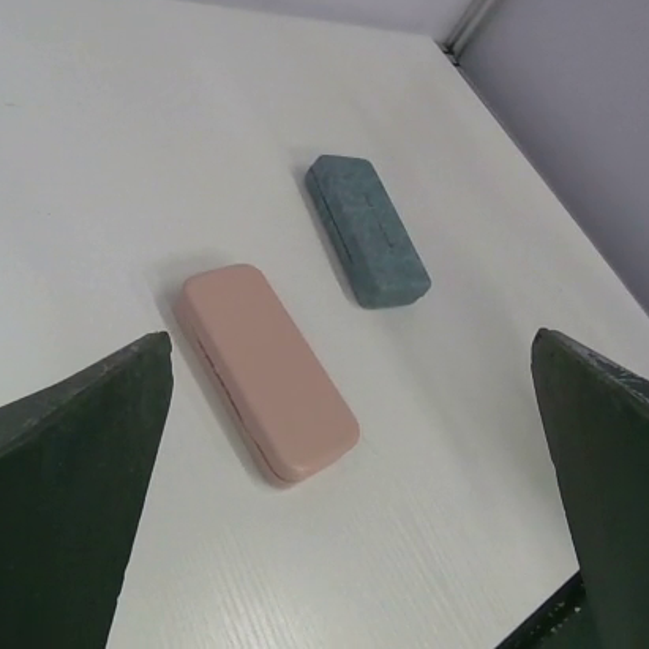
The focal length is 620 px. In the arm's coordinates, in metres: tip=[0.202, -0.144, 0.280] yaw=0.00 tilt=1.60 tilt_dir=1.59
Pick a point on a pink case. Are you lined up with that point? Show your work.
Pink case: pixel (299, 427)
Going straight down, the gripper lands at: (121, 593)
Gap right in the image ≈ 0.086 m
Gap up in the image ≈ 0.106 m
Image right, in the arm's axes = (cos(yaw), sin(yaw)) = (cos(0.00), sin(0.00)) = (1.000, 0.000)
Image up, in the arm's axes = (-sin(yaw), cos(yaw)) = (0.000, 1.000)
Move = gap right × image right + gap up × image up = 0.086 × (1.000, 0.000) + 0.106 × (0.000, 1.000) = (0.086, 0.106) m
Target = tip + move = (0.202, -0.144) + (0.086, 0.106) = (0.288, -0.038) m
Distance to move = √(0.086² + 0.106²) = 0.136 m
Lined up (within 0.02 m)? 0.136 ≥ 0.02, so no
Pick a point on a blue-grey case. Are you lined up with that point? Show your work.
Blue-grey case: pixel (373, 245)
Going straight down, the gripper lands at: (121, 593)
Gap right in the image ≈ 0.143 m
Gap up in the image ≈ 0.293 m
Image right, in the arm's axes = (cos(yaw), sin(yaw)) = (cos(0.00), sin(0.00)) = (1.000, 0.000)
Image up, in the arm's axes = (-sin(yaw), cos(yaw)) = (0.000, 1.000)
Move = gap right × image right + gap up × image up = 0.143 × (1.000, 0.000) + 0.293 × (0.000, 1.000) = (0.143, 0.293) m
Target = tip + move = (0.202, -0.144) + (0.143, 0.293) = (0.345, 0.149) m
Distance to move = √(0.143² + 0.293²) = 0.326 m
Lined up (within 0.02 m)? 0.326 ≥ 0.02, so no
